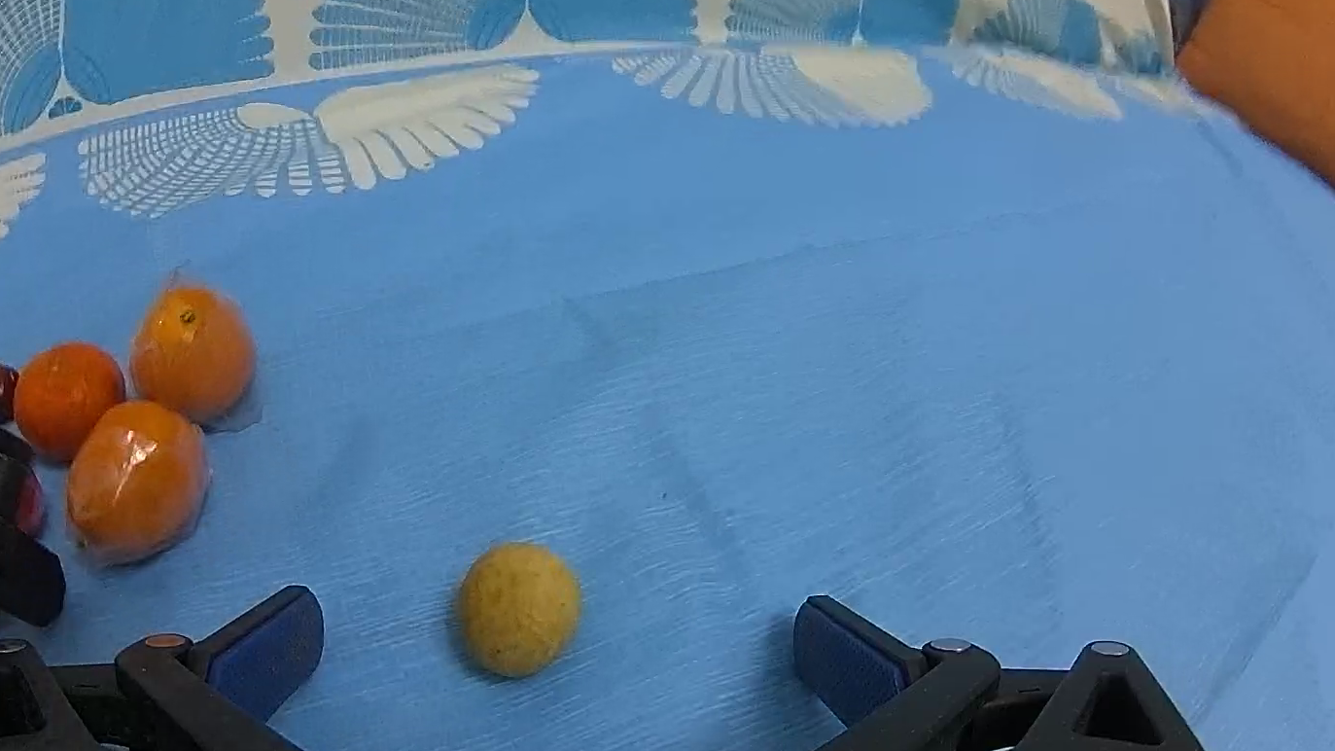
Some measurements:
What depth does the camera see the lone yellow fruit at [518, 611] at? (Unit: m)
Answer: roughly 0.135 m
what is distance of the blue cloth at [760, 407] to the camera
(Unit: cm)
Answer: roughly 19.7 cm
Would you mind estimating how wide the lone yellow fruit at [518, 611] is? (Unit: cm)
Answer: roughly 2.5 cm
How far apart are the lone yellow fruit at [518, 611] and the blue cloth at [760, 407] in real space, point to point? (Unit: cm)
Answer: roughly 9.7 cm
